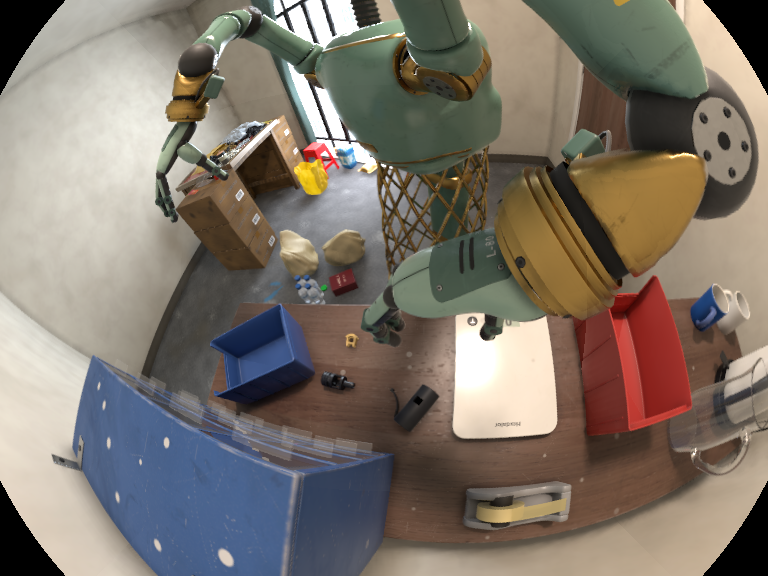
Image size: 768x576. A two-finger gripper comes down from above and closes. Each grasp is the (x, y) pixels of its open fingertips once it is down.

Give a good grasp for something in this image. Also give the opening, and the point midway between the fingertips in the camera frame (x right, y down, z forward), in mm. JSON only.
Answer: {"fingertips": [[337, 396], [343, 371]], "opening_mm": 46, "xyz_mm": [-76, 165, 423]}

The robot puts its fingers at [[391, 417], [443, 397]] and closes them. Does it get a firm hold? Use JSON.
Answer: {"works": true}

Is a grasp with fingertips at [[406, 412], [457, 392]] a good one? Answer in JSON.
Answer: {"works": false, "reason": "finger_hits_object"}

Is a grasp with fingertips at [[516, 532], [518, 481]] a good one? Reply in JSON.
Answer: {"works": true}

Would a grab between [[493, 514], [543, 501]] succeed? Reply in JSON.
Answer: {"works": false, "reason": "too_narrow"}

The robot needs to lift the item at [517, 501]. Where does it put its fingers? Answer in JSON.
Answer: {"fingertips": [[515, 531], [521, 484]]}

